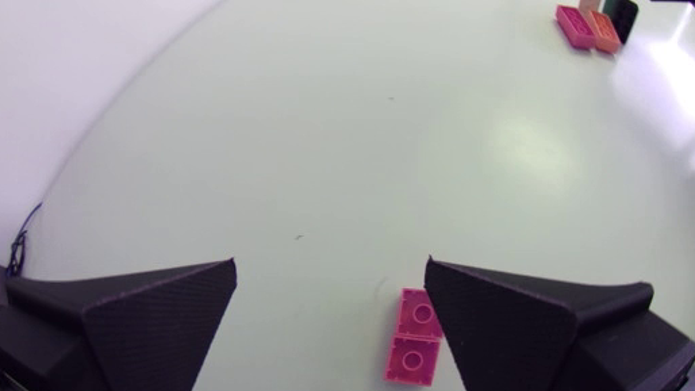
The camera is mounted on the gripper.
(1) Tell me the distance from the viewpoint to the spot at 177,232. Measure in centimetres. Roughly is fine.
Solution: 28 cm.
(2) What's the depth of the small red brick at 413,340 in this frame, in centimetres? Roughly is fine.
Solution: 18 cm.
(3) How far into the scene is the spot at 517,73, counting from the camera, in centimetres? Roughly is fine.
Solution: 26 cm.
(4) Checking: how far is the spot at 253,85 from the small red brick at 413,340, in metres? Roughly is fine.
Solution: 0.31 m.
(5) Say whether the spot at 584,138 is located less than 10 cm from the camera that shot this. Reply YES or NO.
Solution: NO.
